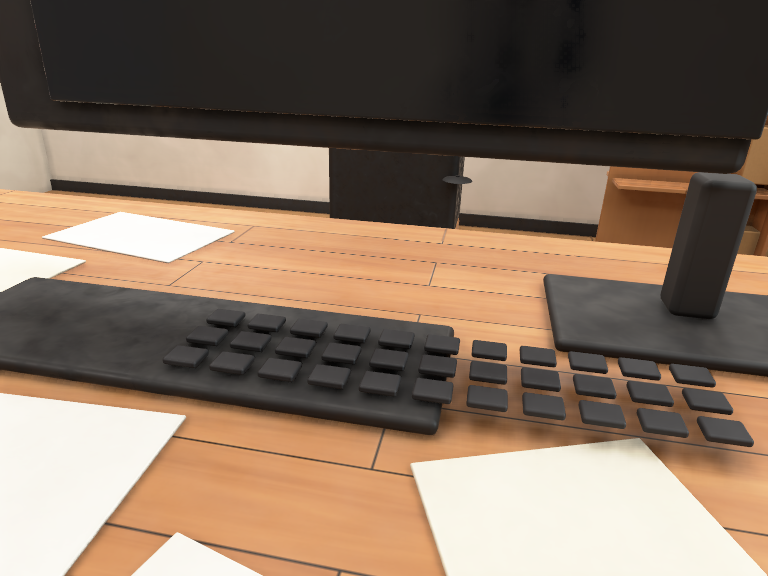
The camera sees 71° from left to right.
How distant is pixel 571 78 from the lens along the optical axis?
1.924ft

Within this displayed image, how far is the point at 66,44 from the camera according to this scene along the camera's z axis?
0.68 metres

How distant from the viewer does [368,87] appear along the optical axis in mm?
632

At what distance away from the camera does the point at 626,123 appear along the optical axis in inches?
23.35

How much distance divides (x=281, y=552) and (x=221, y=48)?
0.56 metres

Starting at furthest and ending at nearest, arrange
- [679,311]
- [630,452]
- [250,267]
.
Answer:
[250,267]
[679,311]
[630,452]

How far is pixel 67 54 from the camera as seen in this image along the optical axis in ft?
2.26

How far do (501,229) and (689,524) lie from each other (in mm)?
3265

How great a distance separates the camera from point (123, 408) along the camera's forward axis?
0.52 m

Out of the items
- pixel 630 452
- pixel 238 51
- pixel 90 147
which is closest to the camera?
pixel 630 452

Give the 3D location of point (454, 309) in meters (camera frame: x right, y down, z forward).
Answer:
(0.097, 0.030, 0.749)

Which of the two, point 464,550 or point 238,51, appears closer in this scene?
point 464,550

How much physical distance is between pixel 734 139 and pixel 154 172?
13.116ft

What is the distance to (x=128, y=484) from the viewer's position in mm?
432

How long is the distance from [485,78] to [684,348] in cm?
38.6

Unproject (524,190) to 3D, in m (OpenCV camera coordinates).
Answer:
(0.902, -0.626, 3.483)

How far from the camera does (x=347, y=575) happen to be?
1.208 ft

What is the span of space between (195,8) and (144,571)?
58.7 cm

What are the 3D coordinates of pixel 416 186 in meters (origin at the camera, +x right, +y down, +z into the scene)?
(0.134, -0.419, 2.238)

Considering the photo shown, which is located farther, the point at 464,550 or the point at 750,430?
the point at 750,430

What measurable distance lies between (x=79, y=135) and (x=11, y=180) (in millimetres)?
551

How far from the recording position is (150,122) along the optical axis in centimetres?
71.4

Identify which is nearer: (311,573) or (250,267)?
(311,573)
